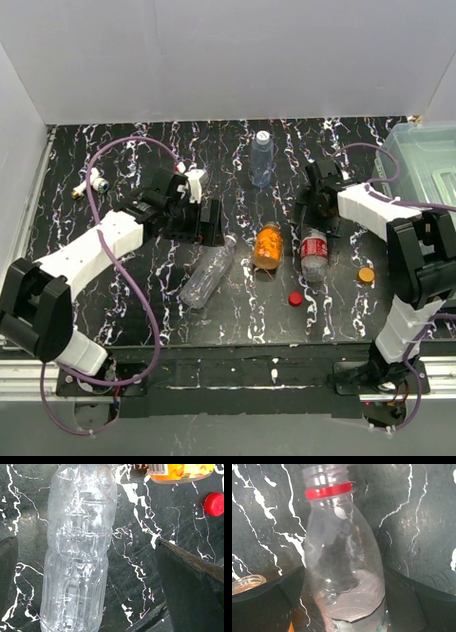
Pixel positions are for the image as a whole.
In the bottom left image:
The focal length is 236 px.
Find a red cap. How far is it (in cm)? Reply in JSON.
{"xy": [215, 504], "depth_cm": 31.6}
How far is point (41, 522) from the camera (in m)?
0.24
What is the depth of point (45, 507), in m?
0.24
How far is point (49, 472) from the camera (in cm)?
23.2
